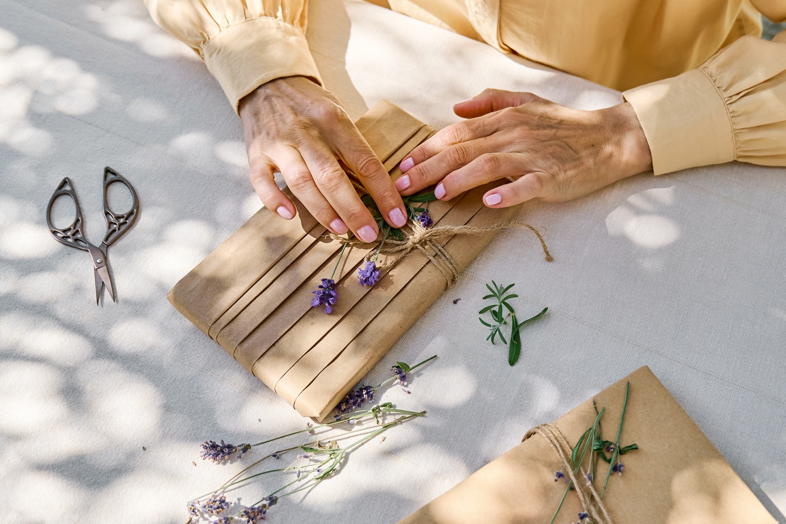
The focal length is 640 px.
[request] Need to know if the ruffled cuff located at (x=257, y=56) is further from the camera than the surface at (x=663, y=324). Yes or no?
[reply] Yes.
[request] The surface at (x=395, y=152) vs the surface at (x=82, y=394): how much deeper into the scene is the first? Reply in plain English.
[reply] Just about 0.07 meters.
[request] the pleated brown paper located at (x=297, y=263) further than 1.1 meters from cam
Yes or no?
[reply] No.
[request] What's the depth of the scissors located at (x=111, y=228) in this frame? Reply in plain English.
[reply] I'd say 0.50 meters.
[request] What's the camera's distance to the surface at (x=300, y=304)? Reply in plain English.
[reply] I'd say 0.46 meters.
